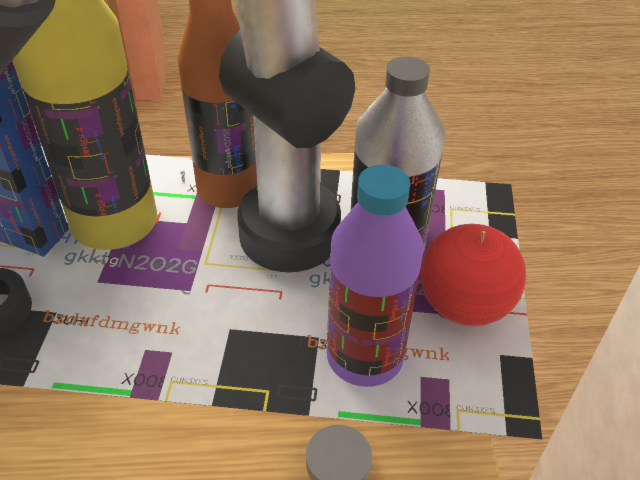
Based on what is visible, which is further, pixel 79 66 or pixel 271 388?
pixel 271 388

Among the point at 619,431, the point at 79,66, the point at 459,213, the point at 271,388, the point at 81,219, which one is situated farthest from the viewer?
the point at 619,431

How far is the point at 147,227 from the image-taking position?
617 mm

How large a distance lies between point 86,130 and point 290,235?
17.4 cm

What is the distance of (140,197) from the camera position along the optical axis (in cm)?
59.1

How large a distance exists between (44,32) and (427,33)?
2180 millimetres

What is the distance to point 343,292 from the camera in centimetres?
45.4

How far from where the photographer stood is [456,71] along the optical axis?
2.330 meters

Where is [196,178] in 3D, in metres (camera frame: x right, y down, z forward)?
(-0.111, -0.055, 0.639)

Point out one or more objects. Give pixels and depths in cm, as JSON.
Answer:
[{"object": "cap", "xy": [338, 454], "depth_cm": 47.0}]

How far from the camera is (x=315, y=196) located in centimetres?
56.7

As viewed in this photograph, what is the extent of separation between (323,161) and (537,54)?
194.6 cm

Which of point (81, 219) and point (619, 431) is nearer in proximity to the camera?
point (81, 219)

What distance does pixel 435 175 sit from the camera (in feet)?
1.773

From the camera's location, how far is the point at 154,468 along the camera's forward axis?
0.473 m

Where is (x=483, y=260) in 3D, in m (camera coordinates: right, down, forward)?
(0.117, 0.015, 0.511)

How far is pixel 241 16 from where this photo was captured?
44.8 centimetres

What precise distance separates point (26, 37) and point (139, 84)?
2000 mm
